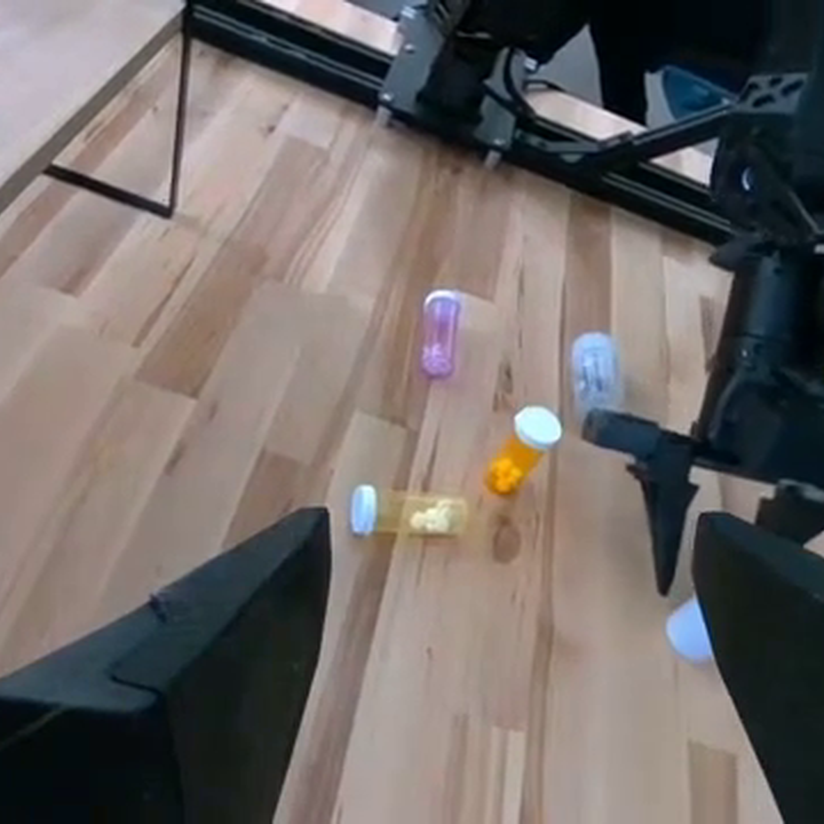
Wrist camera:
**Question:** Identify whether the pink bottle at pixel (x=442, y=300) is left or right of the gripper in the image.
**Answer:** Left

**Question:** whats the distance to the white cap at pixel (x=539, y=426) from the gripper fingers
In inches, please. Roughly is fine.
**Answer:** Approximately 13 inches

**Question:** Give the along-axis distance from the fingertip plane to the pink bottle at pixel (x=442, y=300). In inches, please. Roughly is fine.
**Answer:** Approximately 17 inches

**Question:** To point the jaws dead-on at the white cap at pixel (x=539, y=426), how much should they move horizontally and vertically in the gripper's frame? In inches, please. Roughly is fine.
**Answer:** Right by 1 inch, down by 4 inches

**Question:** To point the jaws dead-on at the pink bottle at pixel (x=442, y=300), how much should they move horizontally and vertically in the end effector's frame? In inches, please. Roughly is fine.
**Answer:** Left by 1 inch, down by 2 inches

